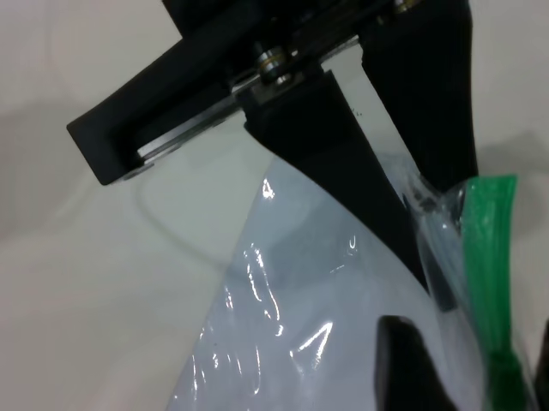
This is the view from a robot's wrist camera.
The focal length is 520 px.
Estimate the camera's range to the point at x=75, y=240.
(A) 0.345 meters
(B) 0.180 meters
Answer: (A)
distance from camera to the point at x=491, y=56?
(A) 0.515 meters
(B) 0.165 meters
(C) 0.094 meters
(D) 0.292 meters
Answer: (D)
how far is it the point at x=303, y=214 to the point at x=491, y=56
(A) 0.136 meters
(B) 0.273 meters
(C) 0.549 meters
Answer: (A)
Tell me the distance from the camera to the point at x=87, y=220.
(A) 0.348 meters
(B) 0.592 meters
Answer: (A)
Does the point at x=303, y=214 lie beyond 0.1 meters of the camera?
(A) No
(B) Yes
Answer: (B)
If you measured from the camera, would the point at x=122, y=282 or the point at x=95, y=74 be closer?
(A) the point at x=95, y=74
(B) the point at x=122, y=282
Answer: (B)
How far is the point at x=148, y=204 from me, looking through this camera?
(A) 0.335 meters
(B) 0.210 meters
Answer: (A)
